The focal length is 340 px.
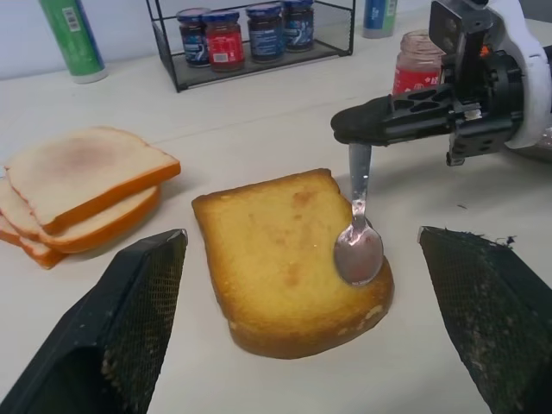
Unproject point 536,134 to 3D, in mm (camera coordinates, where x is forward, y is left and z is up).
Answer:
(193, -151, 45)

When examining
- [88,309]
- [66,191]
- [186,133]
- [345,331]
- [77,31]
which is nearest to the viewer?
[88,309]

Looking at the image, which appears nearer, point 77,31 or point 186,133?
point 186,133

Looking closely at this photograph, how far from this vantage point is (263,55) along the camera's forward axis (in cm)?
54.1

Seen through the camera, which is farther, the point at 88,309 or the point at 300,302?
the point at 300,302

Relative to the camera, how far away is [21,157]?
0.937 ft

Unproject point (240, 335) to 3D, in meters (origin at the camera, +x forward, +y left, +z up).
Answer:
(0.181, 0.018, -0.066)

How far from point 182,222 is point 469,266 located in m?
0.222

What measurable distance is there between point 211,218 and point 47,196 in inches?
4.73

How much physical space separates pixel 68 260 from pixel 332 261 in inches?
7.32

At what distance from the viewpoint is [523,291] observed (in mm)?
62

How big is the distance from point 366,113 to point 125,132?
0.217m

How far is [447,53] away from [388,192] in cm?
10.6

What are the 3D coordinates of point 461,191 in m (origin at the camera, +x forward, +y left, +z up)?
(0.267, -0.148, 0.016)

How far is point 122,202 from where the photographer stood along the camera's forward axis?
257 millimetres

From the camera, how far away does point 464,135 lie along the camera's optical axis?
20.1 cm

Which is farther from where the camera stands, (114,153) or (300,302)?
(114,153)

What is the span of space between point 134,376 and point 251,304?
123mm

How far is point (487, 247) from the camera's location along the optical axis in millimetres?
75

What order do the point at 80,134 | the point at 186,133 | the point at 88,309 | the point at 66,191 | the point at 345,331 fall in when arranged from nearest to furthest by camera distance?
1. the point at 88,309
2. the point at 345,331
3. the point at 66,191
4. the point at 80,134
5. the point at 186,133

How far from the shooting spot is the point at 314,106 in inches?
16.27

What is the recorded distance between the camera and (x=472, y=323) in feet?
0.246

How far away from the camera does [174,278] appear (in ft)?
0.305
